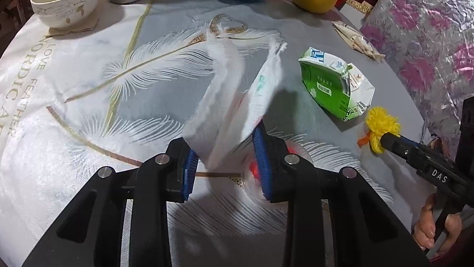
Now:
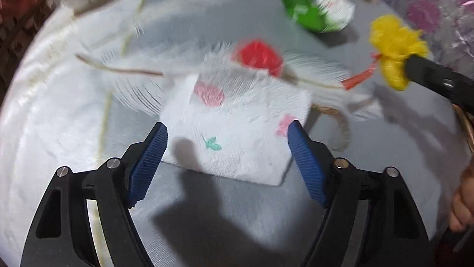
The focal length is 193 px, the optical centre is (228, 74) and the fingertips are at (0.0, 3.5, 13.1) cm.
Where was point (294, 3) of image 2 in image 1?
[317, 78]
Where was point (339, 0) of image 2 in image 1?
[360, 76]
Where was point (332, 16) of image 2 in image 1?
[353, 98]
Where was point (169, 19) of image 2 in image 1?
[168, 76]
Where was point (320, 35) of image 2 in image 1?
[339, 120]
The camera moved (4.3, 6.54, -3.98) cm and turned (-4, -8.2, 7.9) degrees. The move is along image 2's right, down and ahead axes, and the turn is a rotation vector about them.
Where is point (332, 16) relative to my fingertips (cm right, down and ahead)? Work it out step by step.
In image 1: (353, 98)
Lens distortion: too large to triangulate
Depth by eye ≈ 21.8 cm
Right of the camera ≈ 13.6 cm
Down from the camera ≈ -7.5 cm
From the fingertips = (right, down, depth) - fingertips = (13.6, -7.5, 21.8) - (0.0, 3.5, 13.1) = (13.6, -11.0, 8.7) cm
Between the fingers? no
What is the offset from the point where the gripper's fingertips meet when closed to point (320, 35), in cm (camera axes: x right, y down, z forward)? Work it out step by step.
In image 1: (339, 120)
Lens distortion: too large to triangulate
Depth by eye ≈ 22.6 cm
Right of the camera ≈ 11.9 cm
Down from the camera ≈ -5.0 cm
From the fingertips = (right, down, depth) - fingertips = (11.9, -5.0, 22.6) - (0.0, 3.5, 13.1) = (11.9, -8.5, 9.5) cm
Between the fingers? no
